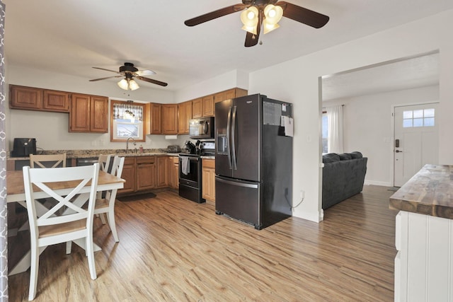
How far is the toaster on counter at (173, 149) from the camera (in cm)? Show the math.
Edges: (166, 148), (181, 149)
True span ≈ 37.5 cm
Apparent span = √((181 - 166)² + (149 - 148)²) = 15 px
Focal length ≈ 220 px
Distance = focal length × true span / apparent span = 220 × 37.5 / 15 = 550.0 cm
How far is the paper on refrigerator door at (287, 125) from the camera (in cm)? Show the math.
Edges: (287, 116), (287, 136)
True span ≈ 29.4 cm
Apparent span = 136 - 116 = 20 px
Distance = focal length × true span / apparent span = 220 × 29.4 / 20 = 323.4 cm
